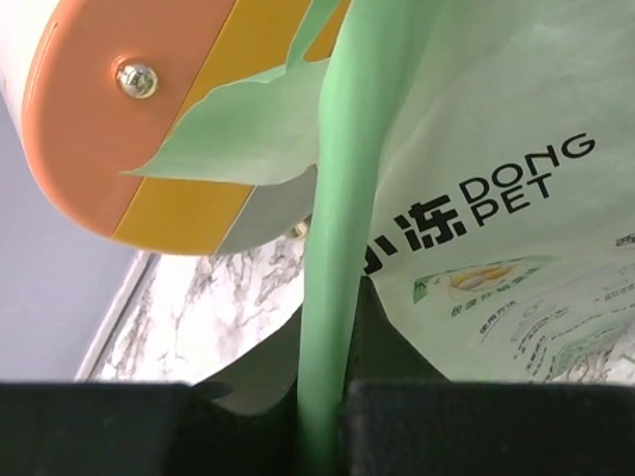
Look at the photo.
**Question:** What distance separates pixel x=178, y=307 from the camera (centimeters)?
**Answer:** 61.2

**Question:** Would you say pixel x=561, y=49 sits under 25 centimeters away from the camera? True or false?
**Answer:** True

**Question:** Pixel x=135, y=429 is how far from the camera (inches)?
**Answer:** 1.3

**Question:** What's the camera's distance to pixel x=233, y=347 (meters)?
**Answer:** 0.542

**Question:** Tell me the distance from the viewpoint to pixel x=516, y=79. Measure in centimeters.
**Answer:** 13.5

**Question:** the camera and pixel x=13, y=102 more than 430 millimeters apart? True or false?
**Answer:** False

